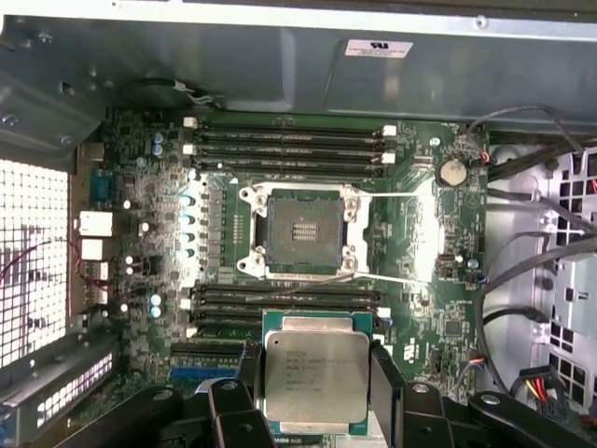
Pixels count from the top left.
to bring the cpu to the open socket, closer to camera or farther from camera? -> farther
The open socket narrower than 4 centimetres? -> nope
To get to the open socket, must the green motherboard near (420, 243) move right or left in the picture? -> left
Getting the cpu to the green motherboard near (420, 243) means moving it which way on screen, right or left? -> right
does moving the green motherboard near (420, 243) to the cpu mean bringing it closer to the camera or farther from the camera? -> closer
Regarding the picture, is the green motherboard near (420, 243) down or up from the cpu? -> up
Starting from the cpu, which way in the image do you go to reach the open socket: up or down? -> up
